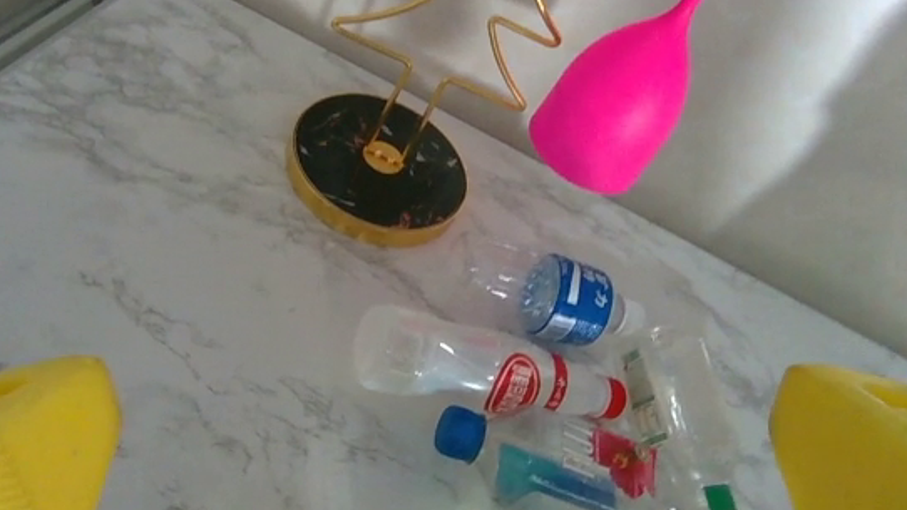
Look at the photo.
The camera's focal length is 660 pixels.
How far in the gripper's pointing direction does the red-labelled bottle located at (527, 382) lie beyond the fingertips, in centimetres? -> 24.3 cm in the pointing direction.
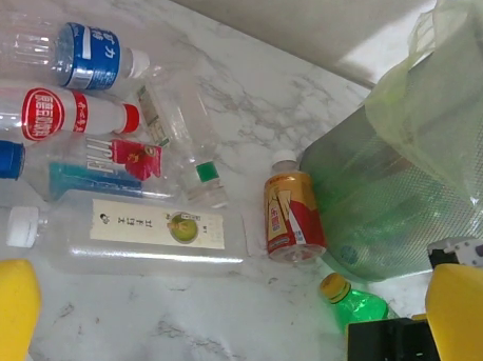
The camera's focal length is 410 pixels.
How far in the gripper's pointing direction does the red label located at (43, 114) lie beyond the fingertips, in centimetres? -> 24.6 cm in the pointing direction.
